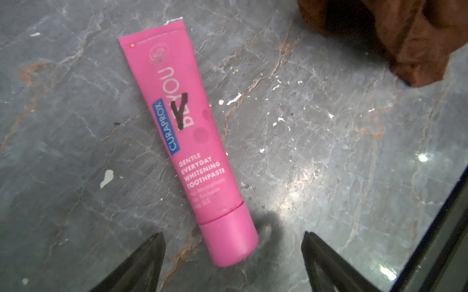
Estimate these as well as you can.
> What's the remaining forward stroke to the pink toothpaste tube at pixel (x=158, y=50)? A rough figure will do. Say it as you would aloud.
Two inches
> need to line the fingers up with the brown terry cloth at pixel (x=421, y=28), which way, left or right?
Right
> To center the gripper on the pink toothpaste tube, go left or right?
Left
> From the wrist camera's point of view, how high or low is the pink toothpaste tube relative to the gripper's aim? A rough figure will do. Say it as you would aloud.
Four inches up
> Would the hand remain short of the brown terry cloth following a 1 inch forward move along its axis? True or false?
True
